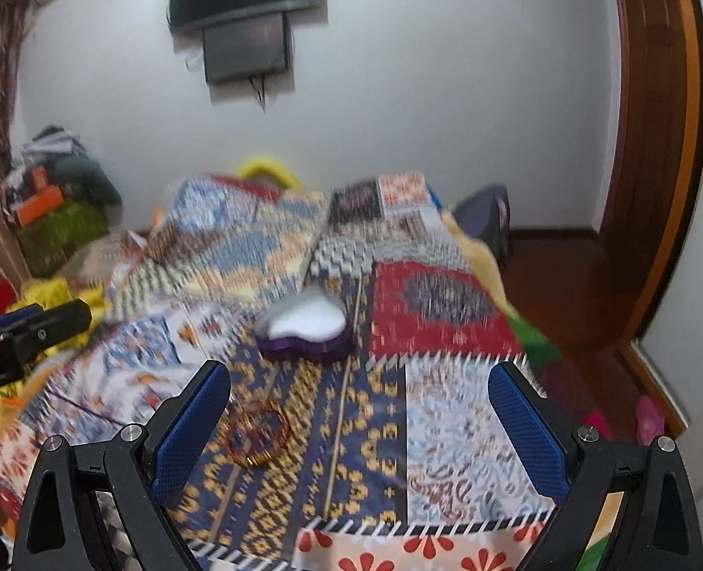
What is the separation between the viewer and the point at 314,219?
79.8cm

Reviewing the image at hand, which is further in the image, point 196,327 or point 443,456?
point 196,327

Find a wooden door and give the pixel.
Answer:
(647, 142)

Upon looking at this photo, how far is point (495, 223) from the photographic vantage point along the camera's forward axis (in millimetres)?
1353

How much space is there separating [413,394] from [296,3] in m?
1.51

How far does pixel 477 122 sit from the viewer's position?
1.36m

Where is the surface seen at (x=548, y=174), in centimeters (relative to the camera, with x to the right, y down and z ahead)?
(113.0, -63.0, 151.6)

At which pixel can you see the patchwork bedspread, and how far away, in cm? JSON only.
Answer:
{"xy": [460, 448], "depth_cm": 20.2}

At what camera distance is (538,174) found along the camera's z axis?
151.6 cm

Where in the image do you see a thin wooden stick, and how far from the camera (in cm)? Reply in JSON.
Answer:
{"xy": [342, 401], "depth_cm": 25.6}

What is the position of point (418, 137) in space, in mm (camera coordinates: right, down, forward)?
(318, -708, 1408)

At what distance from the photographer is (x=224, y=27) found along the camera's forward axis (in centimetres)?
99.3

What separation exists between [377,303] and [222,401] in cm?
27.8

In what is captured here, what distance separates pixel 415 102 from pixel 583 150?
1086mm

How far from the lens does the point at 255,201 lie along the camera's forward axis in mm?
738

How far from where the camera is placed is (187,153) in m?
1.37

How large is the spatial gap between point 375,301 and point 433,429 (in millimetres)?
182

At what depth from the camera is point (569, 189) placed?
156.7cm

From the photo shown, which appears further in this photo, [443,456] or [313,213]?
[313,213]

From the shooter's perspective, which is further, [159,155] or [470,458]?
[159,155]
